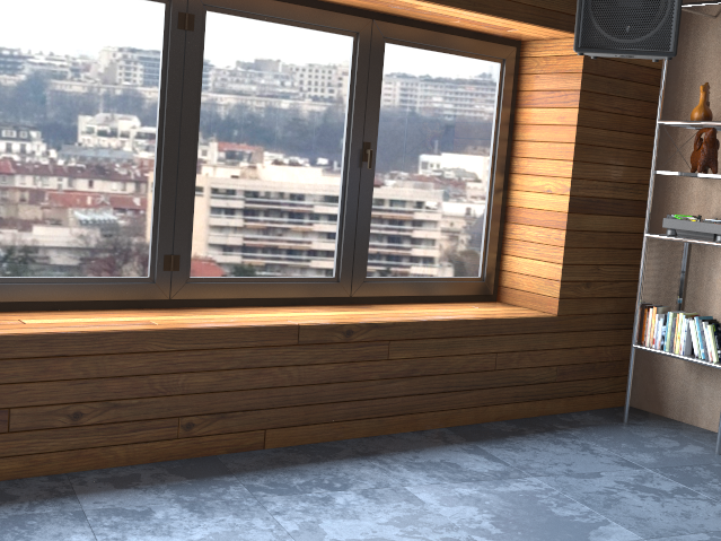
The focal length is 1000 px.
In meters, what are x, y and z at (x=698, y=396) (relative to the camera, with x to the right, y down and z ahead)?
(1.79, 0.67, 5.22)

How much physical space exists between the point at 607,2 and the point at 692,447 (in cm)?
220

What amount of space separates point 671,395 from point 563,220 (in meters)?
1.15

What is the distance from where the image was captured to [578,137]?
5.07m

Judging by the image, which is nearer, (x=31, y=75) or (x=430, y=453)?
(x=31, y=75)

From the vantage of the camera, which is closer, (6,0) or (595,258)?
(6,0)

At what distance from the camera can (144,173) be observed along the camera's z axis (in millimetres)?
4264

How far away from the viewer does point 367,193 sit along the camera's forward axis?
492 cm

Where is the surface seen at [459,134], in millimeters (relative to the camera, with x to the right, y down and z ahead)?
(521, -710, 5235)

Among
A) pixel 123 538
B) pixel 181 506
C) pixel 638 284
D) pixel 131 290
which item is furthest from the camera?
pixel 638 284

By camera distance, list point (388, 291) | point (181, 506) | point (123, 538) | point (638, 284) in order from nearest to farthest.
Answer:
point (123, 538), point (181, 506), point (388, 291), point (638, 284)

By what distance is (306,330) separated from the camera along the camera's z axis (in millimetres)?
4271

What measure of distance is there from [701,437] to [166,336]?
2.77 meters

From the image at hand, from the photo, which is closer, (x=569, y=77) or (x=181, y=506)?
(x=181, y=506)

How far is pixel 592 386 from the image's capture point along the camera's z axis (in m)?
5.40

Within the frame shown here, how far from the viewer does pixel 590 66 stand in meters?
5.06

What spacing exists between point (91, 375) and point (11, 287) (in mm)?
550

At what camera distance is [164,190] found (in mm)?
4301

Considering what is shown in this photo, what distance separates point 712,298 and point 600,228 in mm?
679

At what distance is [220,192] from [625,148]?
7.27 feet

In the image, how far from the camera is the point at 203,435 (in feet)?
13.3

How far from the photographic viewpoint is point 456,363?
4793 millimetres

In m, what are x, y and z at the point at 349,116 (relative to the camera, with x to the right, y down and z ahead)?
(-0.05, -0.74, 4.81)
